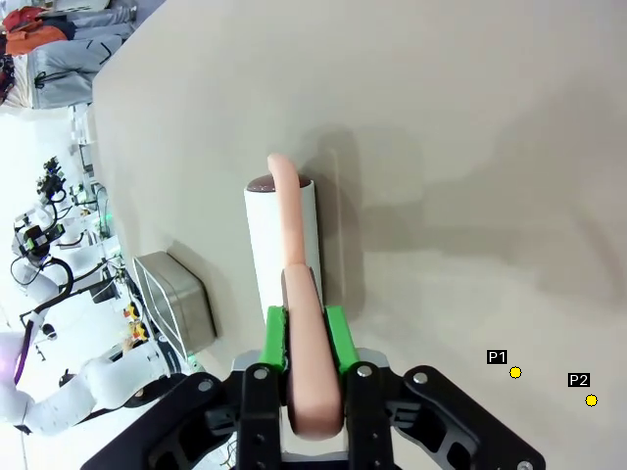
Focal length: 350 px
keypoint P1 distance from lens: 6.4 in
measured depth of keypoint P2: 5.1 in
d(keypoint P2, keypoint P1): 1.9 in
